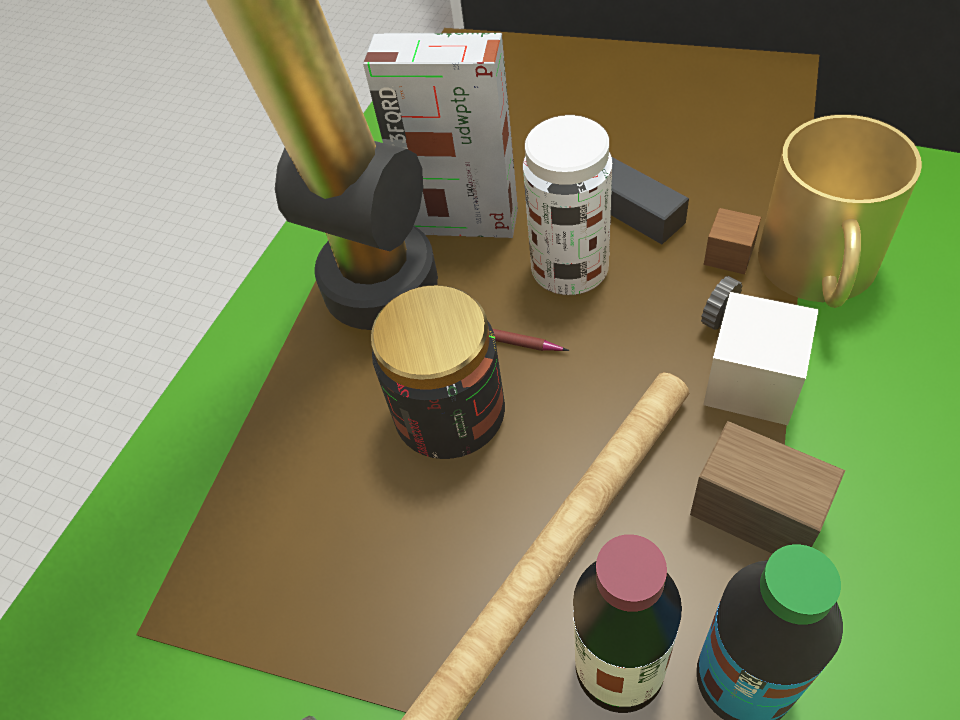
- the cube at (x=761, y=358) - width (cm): 6
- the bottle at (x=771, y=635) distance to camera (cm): 36
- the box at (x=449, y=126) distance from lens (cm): 60
